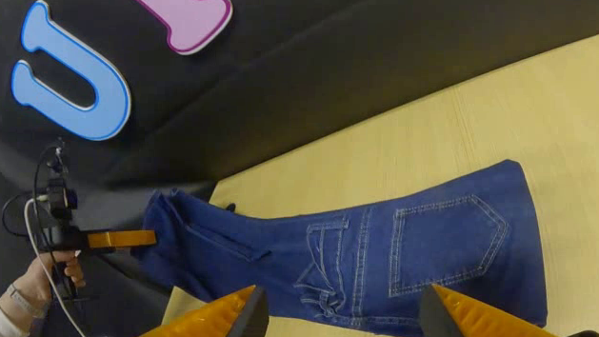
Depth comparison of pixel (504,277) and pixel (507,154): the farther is pixel (507,154).
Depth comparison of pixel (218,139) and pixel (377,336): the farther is pixel (218,139).
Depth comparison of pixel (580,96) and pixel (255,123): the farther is pixel (255,123).
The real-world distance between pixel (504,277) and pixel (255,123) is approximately 481 mm.
